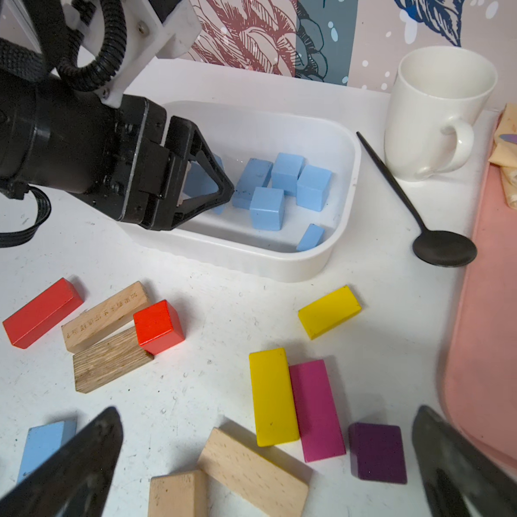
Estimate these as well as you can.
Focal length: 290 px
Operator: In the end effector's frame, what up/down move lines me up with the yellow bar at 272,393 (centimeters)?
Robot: down 9 cm
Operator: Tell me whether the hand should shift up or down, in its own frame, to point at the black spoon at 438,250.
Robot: down
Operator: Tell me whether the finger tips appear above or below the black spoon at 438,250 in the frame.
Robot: below
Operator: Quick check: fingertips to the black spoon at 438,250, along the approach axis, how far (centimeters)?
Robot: 18 cm
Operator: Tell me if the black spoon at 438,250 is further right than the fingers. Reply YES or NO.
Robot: YES
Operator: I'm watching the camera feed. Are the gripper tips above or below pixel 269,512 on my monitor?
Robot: above
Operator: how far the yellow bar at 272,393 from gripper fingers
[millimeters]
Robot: 119 mm
